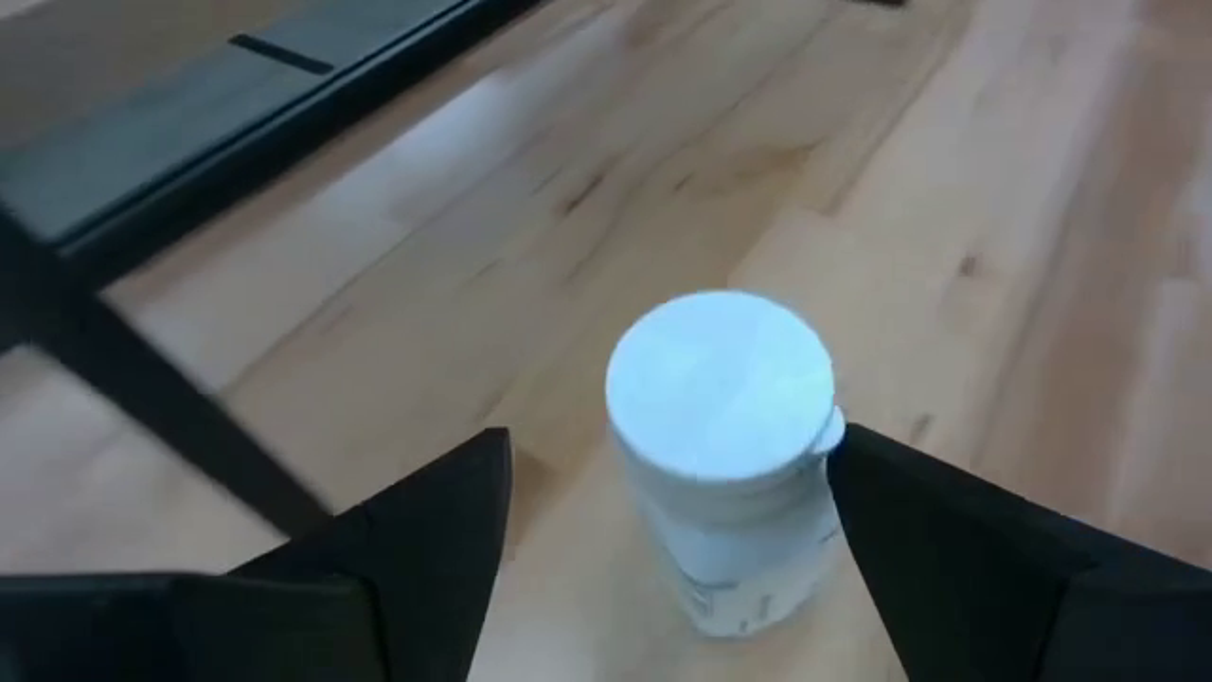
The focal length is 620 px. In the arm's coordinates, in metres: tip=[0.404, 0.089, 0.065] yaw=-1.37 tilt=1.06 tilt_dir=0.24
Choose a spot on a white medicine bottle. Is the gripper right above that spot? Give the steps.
White medicine bottle: pixel (720, 455)
Spot straight below the gripper: (668, 454)
Gap right in the picture ≈ 0.008 m
Gap up in the picture ≈ -0.008 m
Picture right, in the arm's axes = (cos(yaw), sin(yaw)) = (cos(-1.37), sin(-1.37)) = (0.199, -0.980)
Picture up, in the arm's axes = (-sin(yaw), cos(yaw)) = (0.980, 0.199)
Move = gap right * picture right + gap up * picture up = 0.008 * (0.199, -0.980) + (-0.008) * (0.980, 0.199) = (-0.006, -0.009) m
Goal = tip + move = (0.404, 0.089) + (-0.006, -0.009) = (0.398, 0.080) m
Length of the move = sqrt((-0.006)^2 + (-0.009)^2) = 0.011 m
Lined up (within 0.02 m)? 0.011 < 0.02, so yes
